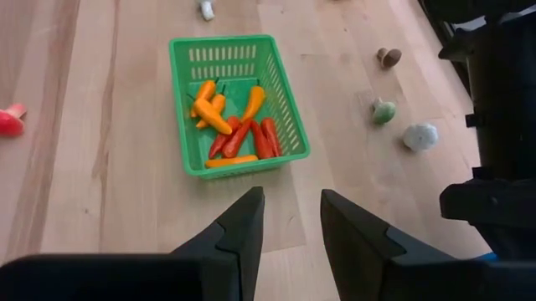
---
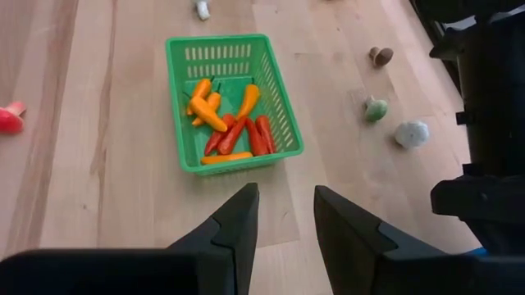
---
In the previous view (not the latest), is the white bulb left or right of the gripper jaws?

right

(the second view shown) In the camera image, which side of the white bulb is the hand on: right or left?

left

